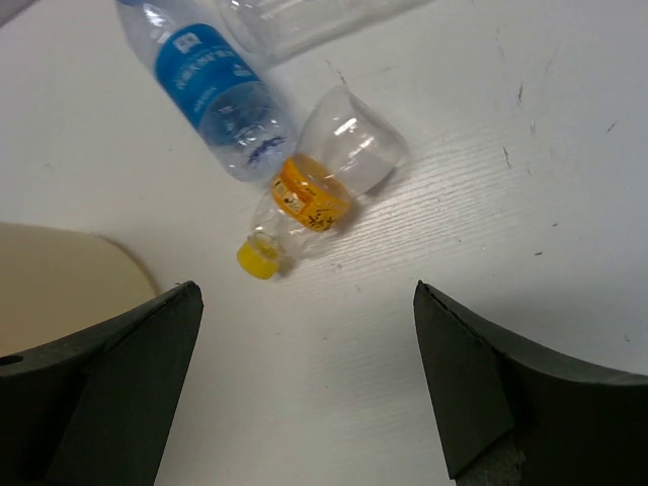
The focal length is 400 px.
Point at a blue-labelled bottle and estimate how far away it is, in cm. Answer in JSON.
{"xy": [215, 88], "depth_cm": 27.6}
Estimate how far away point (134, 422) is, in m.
0.100
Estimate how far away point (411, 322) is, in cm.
29.4
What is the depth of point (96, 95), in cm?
38.5
